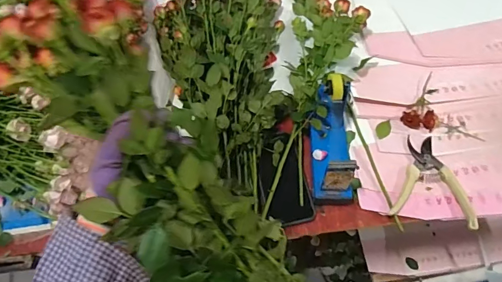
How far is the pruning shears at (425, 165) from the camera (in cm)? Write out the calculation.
Edges: (408, 135), (477, 229)
Actual span across the line of sight ~ 19.3 cm
Span in the image = sqrt((477 - 408)**2 + (229 - 135)**2) = 117 px
Focal length ~ 380 px
Depth = focal length * actual span / span in the image = 380 * 19.3 / 117 = 62.7 cm
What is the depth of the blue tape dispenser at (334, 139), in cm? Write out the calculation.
Edges: (331, 73), (337, 203)
Actual span across the line of sight ~ 21.1 cm
Span in the image = sqrt((337 - 331)**2 + (203 - 73)**2) = 130 px
Depth = focal length * actual span / span in the image = 380 * 21.1 / 130 = 61.7 cm
